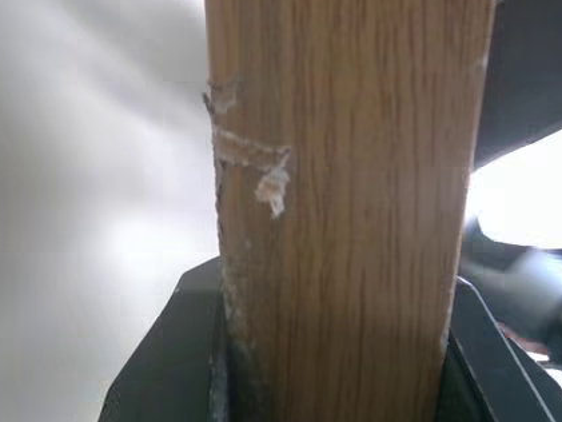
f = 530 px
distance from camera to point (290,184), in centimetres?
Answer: Around 5.8 centimetres.
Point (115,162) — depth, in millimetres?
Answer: Around 188 millimetres.
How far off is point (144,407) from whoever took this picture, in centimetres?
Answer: Around 5.6 centimetres.
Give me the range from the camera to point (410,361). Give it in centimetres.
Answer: Around 6.3 centimetres.
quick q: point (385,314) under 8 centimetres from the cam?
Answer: Yes.
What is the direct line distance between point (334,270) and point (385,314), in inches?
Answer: Around 0.3 inches.
